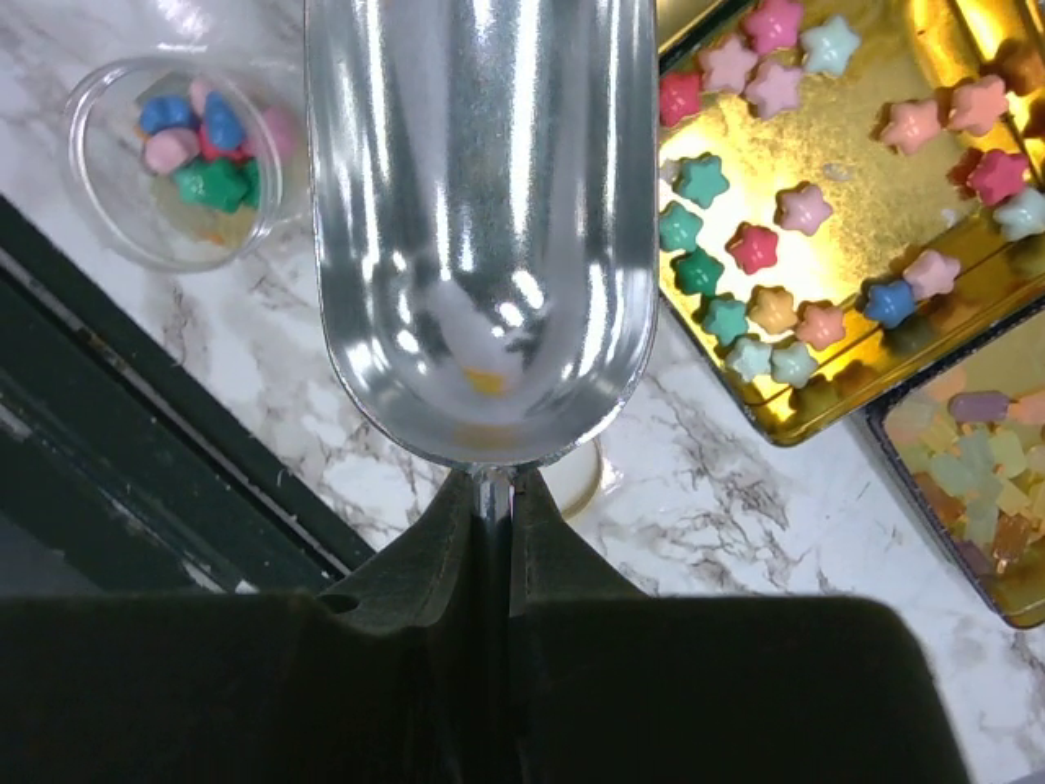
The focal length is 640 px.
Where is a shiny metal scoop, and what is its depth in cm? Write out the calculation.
Position in the image: (484, 129)
Opposite edges: (317, 235), (655, 235)
Apparent size = 655 - 317 = 338 px
True size ≈ 6.0 cm
Distance = focal length · true size / apparent size = 640 · 6.0 / 338 = 11.4 cm
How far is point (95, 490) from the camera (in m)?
0.381
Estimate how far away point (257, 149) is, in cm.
27.2
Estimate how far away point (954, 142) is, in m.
0.290
